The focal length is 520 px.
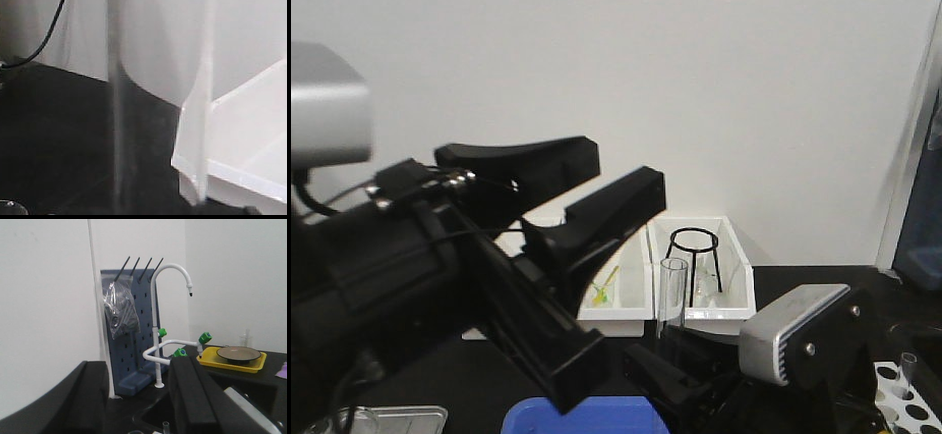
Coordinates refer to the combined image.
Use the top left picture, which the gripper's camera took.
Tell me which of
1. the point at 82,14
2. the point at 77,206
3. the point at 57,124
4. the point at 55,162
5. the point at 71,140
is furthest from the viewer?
the point at 82,14

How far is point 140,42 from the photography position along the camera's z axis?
0.305ft

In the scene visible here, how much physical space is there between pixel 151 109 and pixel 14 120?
2.841 ft

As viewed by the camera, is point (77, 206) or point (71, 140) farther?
point (71, 140)

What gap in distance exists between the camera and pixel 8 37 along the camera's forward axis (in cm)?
112.5

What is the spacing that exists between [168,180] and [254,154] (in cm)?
61.4

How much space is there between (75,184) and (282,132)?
300mm

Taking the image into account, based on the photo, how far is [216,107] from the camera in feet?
2.018

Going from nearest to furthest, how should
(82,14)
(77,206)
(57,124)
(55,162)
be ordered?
(77,206), (55,162), (57,124), (82,14)

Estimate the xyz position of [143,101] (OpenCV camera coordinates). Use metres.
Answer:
(0.000, -0.001, 0.096)

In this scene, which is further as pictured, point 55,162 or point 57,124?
point 57,124

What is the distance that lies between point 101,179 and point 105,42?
33.6 cm

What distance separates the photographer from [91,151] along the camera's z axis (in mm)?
810

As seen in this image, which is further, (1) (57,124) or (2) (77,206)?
(1) (57,124)

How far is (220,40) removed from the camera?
31.68 inches

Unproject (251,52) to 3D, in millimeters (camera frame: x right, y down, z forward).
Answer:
(161, -83, 774)

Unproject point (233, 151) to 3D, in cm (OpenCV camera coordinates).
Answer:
(11.4, 5.6, 65.6)

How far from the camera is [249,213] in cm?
10.2

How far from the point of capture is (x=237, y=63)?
2.621ft

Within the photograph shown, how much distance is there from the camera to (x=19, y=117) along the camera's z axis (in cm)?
94.3

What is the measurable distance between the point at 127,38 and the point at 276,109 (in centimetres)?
65.0

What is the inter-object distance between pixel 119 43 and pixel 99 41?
2.995 feet

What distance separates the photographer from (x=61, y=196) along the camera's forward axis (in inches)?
27.61
